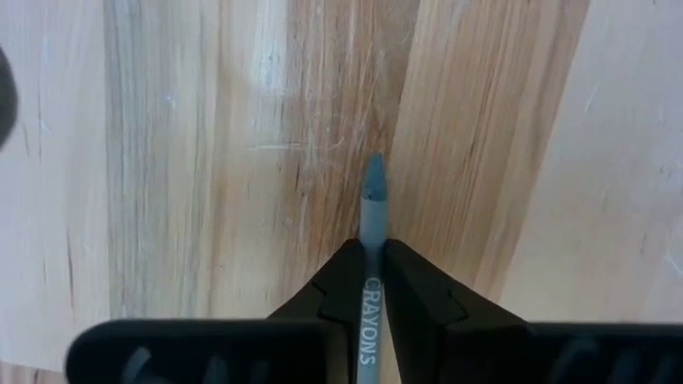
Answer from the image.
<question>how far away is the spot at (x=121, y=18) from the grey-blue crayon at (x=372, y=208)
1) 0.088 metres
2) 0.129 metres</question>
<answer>1</answer>
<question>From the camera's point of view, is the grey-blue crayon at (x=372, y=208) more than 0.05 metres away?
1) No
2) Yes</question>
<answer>2</answer>
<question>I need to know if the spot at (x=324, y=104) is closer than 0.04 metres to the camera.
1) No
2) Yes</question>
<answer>1</answer>
